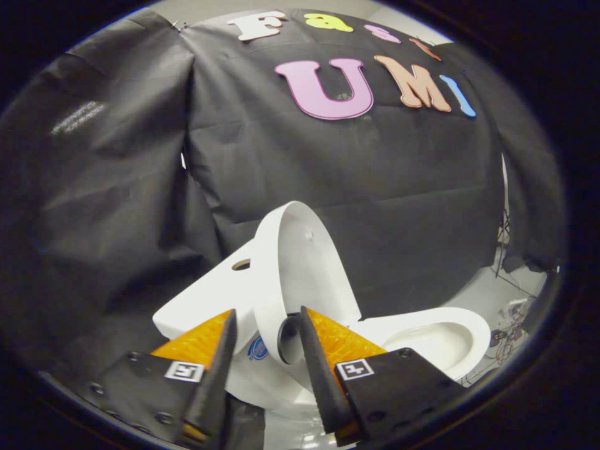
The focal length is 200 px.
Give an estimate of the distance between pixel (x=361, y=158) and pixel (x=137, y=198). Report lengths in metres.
About 0.605 metres.
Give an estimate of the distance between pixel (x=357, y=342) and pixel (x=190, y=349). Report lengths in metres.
About 0.088 metres.
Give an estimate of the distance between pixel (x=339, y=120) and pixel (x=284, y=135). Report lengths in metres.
About 0.185 metres.
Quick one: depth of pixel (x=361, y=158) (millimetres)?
About 590 millimetres.
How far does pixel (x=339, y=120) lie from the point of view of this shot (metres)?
About 0.557 metres.
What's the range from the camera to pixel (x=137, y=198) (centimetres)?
About 29.3 centimetres.
